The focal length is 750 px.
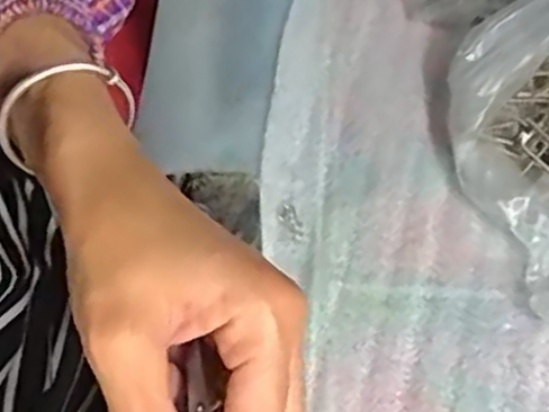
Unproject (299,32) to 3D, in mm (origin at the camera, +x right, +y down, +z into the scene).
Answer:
(14, -95, 418)

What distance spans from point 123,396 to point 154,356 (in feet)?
0.048

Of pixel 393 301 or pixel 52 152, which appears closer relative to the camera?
pixel 52 152

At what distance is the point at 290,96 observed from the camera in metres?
0.395

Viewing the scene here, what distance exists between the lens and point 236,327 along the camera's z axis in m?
0.225

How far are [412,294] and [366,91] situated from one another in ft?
0.378

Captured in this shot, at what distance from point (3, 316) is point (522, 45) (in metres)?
0.279

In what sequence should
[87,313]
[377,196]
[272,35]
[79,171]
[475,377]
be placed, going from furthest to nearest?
[272,35] → [377,196] → [475,377] → [79,171] → [87,313]

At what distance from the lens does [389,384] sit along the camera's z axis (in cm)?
33.2

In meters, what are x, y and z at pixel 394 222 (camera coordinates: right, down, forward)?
(0.058, 0.008, 0.366)

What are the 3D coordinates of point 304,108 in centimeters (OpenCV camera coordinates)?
(1.6, -5.0, 39.2)

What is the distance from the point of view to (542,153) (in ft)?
1.214

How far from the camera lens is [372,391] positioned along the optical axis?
0.331m

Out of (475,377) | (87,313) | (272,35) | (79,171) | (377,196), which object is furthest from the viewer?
(272,35)

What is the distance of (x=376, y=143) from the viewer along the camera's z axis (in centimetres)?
38.5

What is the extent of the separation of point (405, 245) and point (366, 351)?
2.21 inches

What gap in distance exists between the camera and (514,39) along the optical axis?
0.369 meters

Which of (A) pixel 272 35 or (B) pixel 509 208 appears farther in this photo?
(A) pixel 272 35

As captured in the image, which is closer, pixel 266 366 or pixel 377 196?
pixel 266 366

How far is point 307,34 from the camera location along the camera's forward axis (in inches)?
16.45

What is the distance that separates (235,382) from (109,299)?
0.045 m

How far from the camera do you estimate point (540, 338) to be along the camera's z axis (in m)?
0.337
